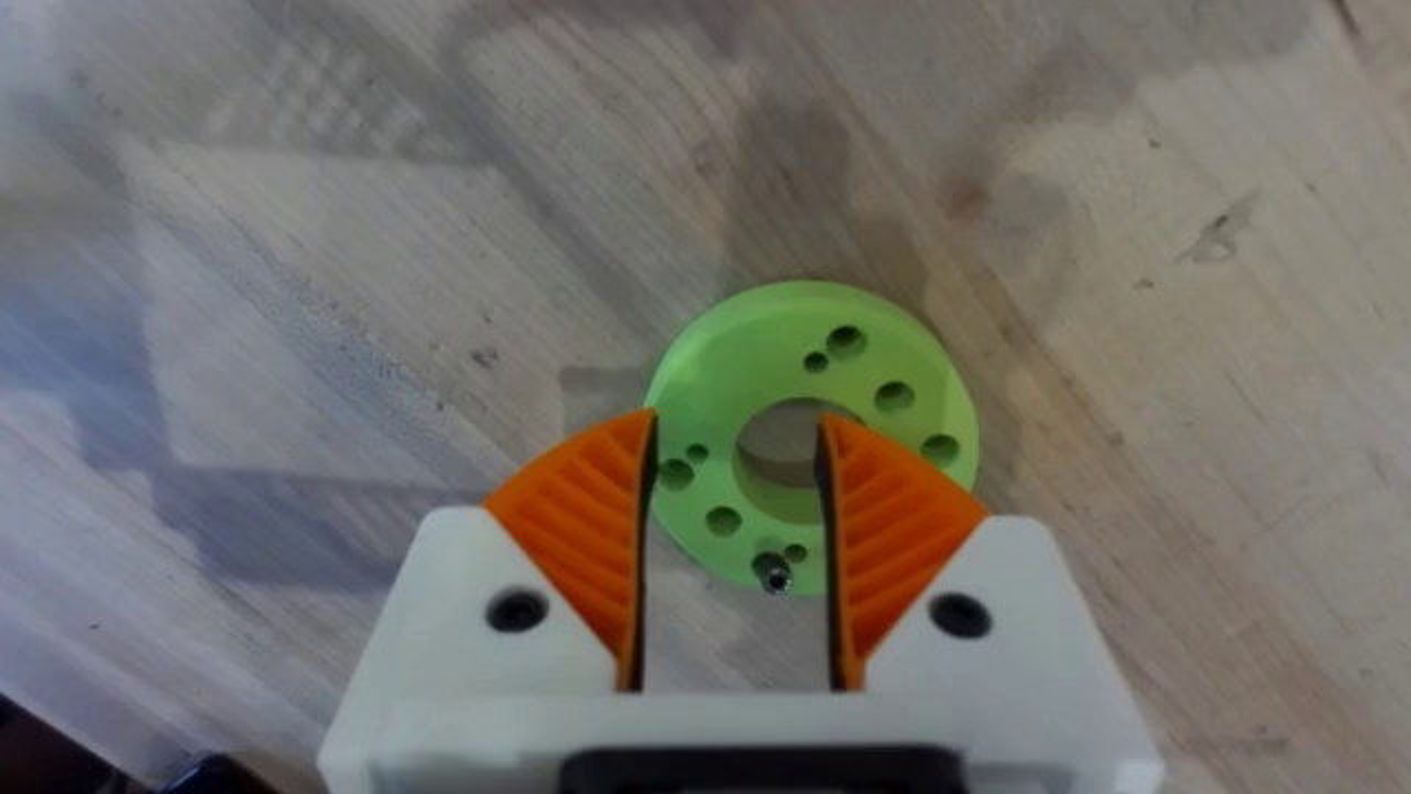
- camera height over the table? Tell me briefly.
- It's 0.199 metres up.
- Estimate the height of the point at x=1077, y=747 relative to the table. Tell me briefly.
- Its height is 0.141 metres.
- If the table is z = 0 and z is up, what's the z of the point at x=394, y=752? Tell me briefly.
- It's 0.146 metres up.
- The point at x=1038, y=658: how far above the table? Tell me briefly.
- Its height is 0.131 metres.
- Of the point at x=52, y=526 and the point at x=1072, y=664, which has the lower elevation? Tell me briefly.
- It's the point at x=52, y=526.
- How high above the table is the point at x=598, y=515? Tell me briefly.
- Its height is 0.102 metres.
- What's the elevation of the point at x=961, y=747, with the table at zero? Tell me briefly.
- Its height is 0.143 metres.
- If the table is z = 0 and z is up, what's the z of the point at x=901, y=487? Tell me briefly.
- Its height is 0.094 metres.
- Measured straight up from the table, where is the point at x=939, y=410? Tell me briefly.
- Its height is 0.016 metres.
